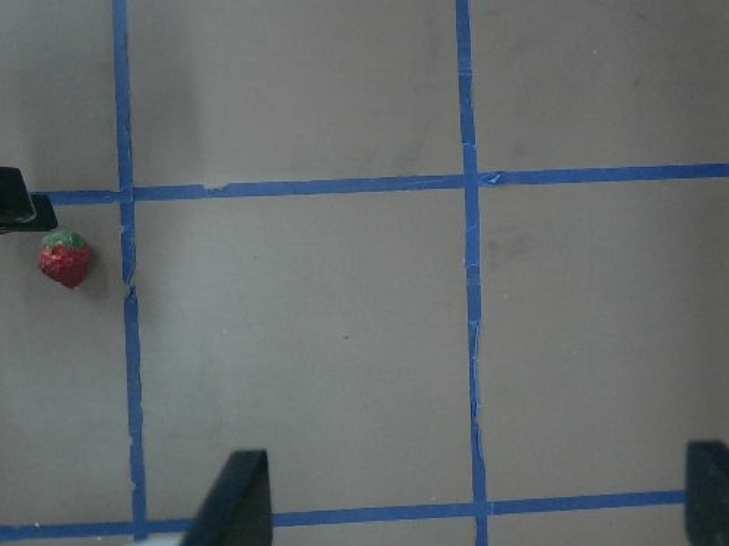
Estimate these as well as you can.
the lone strawberry camera range (inches)	17.9
lateral correction for the lone strawberry	left
